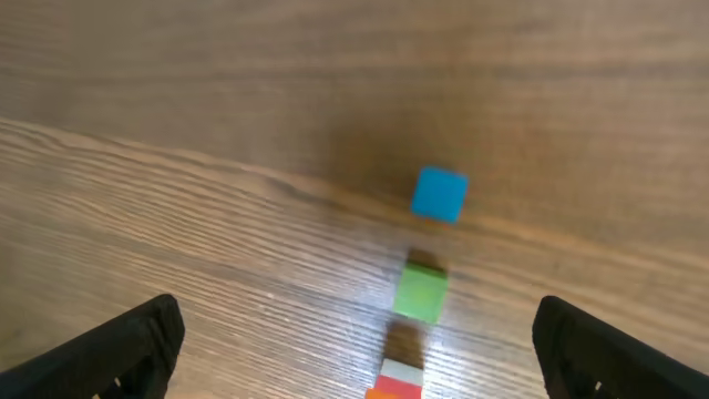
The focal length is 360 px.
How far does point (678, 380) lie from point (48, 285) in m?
0.38

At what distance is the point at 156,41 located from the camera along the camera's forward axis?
0.28 meters

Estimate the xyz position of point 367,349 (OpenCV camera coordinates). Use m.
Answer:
(0.009, 0.095, 0.234)

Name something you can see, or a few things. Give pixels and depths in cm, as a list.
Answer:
- white cube [402, 374]: 21.5 cm

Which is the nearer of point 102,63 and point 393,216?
point 393,216

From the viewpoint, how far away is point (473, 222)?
0.23 metres

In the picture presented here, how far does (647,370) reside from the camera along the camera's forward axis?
0.210 ft

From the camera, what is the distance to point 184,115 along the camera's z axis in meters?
0.27

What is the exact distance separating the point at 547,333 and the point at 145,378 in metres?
0.10

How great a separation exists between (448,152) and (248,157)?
0.457 ft

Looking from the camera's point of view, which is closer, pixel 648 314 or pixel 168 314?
pixel 168 314

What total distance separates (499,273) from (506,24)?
0.16m

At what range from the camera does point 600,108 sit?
218 millimetres

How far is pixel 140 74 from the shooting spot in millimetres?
284

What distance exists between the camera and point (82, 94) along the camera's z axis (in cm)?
29.4

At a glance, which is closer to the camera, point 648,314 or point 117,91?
point 648,314

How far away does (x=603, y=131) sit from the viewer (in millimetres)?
217

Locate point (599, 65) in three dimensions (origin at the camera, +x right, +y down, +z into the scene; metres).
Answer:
(0.150, -0.084, 0.219)
